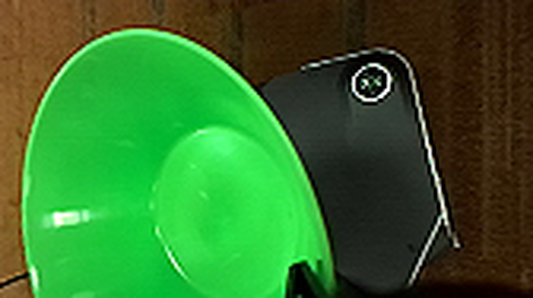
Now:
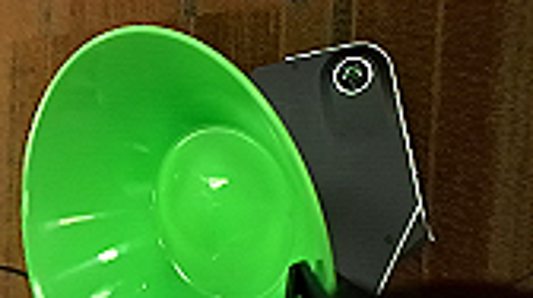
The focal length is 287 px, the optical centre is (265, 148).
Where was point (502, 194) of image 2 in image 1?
out of view
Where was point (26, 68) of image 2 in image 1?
hidden
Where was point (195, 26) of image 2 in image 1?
hidden
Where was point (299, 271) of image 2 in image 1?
on the gripper
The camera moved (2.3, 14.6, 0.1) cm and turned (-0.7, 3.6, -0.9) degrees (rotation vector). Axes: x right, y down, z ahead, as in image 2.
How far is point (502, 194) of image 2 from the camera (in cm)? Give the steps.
Same point in image 1: out of view, so can't triangulate
Estimated depth ≈ 58.5 cm
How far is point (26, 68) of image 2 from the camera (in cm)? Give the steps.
Same point in image 1: hidden, so can't triangulate
Estimated depth ≈ 103.2 cm
